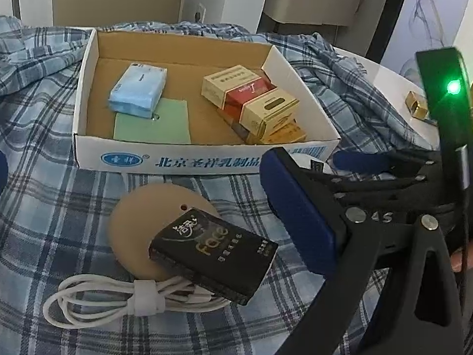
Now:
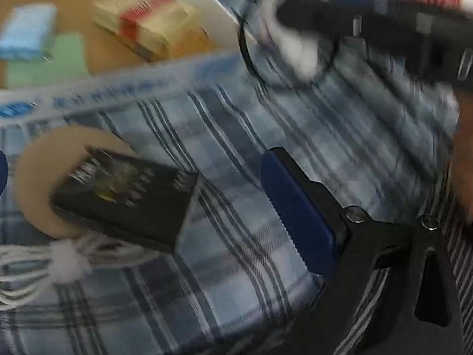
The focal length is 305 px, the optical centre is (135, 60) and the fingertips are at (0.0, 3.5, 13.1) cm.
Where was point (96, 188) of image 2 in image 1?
[194, 241]
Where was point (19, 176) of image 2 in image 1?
[116, 218]
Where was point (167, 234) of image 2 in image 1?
[246, 288]
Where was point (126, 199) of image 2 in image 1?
[219, 254]
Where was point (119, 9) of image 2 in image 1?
[226, 87]
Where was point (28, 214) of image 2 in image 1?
[117, 251]
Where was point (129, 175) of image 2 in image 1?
[222, 236]
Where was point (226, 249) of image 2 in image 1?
[278, 312]
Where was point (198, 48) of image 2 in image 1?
[289, 136]
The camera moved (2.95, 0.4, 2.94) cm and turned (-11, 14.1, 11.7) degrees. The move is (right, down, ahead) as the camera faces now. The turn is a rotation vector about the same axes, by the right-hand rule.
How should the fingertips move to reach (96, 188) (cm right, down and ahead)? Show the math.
In image 1: (194, 241)
Lens distortion: too large to triangulate
Depth by eye ≈ 13.0 cm
Right of the camera ≈ -1.8 cm
Down from the camera ≈ 5.9 cm
From the fingertips = (right, down, depth) - fingertips = (-1.8, 5.9, 13.0) - (0.0, 3.5, 13.1) = (-1.8, 2.4, -0.1) cm
Would the fingertips close on that exact spot? no
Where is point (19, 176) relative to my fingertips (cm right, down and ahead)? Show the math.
In image 1: (116, 218)
Lens distortion: too large to triangulate
Depth by eye ≈ 16.4 cm
Right of the camera ≈ -6.9 cm
Down from the camera ≈ 6.9 cm
From the fingertips = (right, down, depth) - fingertips = (-6.9, 6.9, 16.4) - (0.0, 3.5, 13.1) = (-6.9, 3.4, 3.3) cm
Would the fingertips close on that exact spot? no
